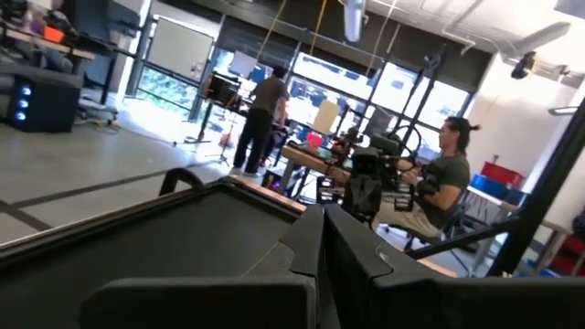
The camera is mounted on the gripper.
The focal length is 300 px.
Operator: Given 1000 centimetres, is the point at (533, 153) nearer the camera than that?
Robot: Yes.
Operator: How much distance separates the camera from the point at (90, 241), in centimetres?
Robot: It's 43.6 centimetres away.
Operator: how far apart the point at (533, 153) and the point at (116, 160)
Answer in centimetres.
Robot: They're about 558.9 centimetres apart.
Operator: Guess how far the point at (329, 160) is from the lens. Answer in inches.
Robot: Roughly 76.3 inches.
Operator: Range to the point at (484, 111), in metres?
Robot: 4.531 metres, roughly.
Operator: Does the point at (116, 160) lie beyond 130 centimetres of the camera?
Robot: Yes.
